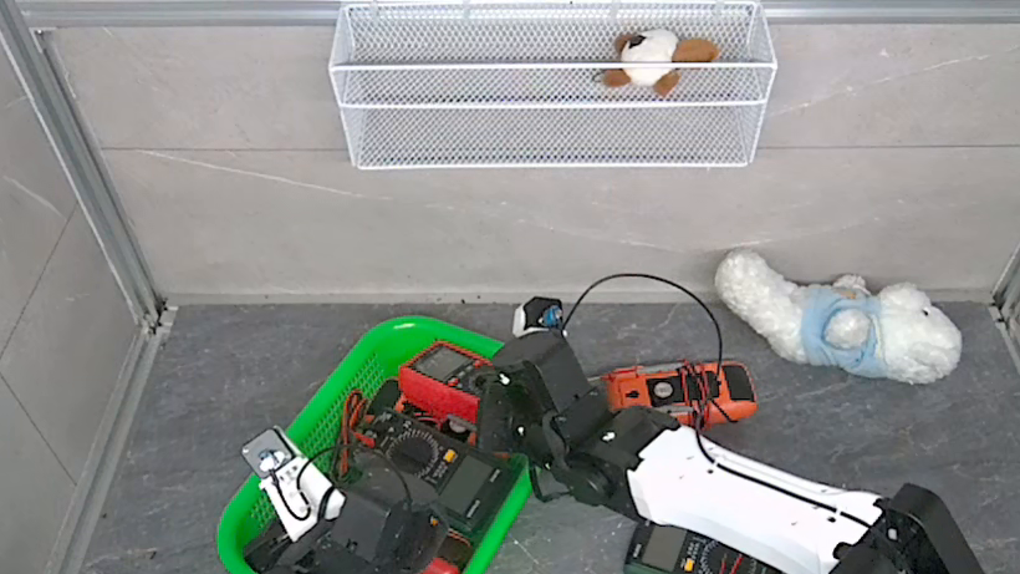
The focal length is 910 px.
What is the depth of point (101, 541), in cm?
100.7
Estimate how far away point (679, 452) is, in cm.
66.4
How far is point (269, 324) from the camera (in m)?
1.210
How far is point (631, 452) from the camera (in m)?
0.673
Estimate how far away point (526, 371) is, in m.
0.719
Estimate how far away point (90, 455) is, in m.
1.136
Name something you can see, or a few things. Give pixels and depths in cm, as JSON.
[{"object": "green multimeter grey screen", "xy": [445, 473], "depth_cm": 95.7}, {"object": "white plush dog blue shirt", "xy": [806, 323], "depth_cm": 109.7}]
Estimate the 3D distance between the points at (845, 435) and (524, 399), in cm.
52.6
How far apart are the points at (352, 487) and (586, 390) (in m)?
0.209
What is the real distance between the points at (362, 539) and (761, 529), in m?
0.269
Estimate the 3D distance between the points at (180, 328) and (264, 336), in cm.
11.5
